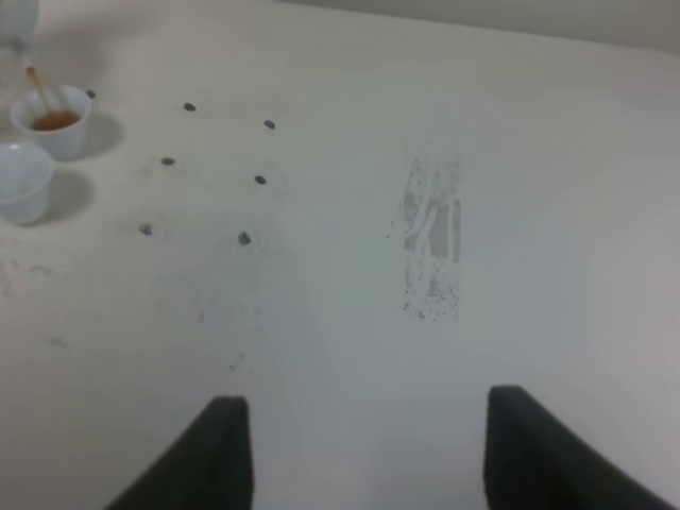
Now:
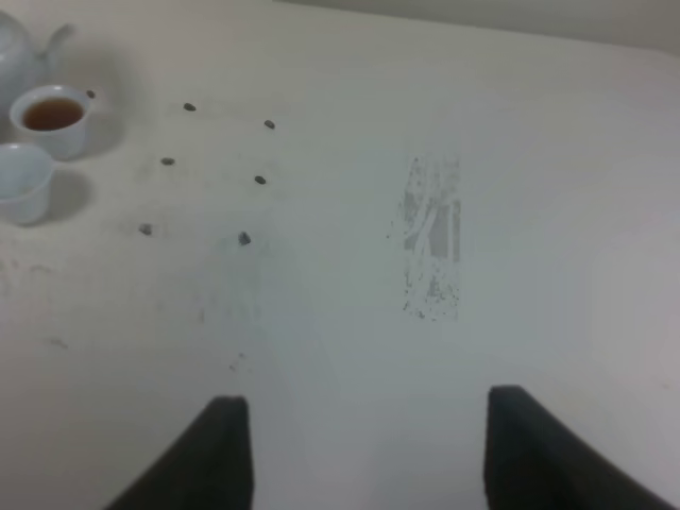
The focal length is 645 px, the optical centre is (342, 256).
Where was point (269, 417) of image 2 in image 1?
[268, 417]
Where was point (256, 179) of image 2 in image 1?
[256, 179]
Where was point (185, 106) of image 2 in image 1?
[185, 106]
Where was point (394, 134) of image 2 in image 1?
[394, 134]
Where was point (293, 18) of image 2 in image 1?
[293, 18]
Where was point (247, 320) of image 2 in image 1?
[246, 320]
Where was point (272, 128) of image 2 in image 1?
[272, 127]
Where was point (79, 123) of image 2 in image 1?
[79, 123]
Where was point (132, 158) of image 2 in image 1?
[132, 158]
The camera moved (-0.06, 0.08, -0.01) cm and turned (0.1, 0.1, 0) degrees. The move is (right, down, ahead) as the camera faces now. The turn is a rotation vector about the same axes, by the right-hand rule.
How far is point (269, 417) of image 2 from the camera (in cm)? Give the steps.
Match in image 1: (268, 417)
Lens distortion: small
Without the rotation = (268, 417) rotated by (-0.1, -0.1, 0) degrees = (267, 418)
Parallax in x = 267 - 269 = -2 px, too small to triangulate
Depth ≈ 38.9 cm
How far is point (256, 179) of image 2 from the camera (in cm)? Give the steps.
Match in image 1: (256, 179)
Lens distortion: small
Without the rotation = (256, 179) rotated by (-0.1, -0.1, 0) degrees = (255, 180)
Parallax in x = 255 - 256 = -1 px, too small to triangulate
Depth ≈ 51.7 cm
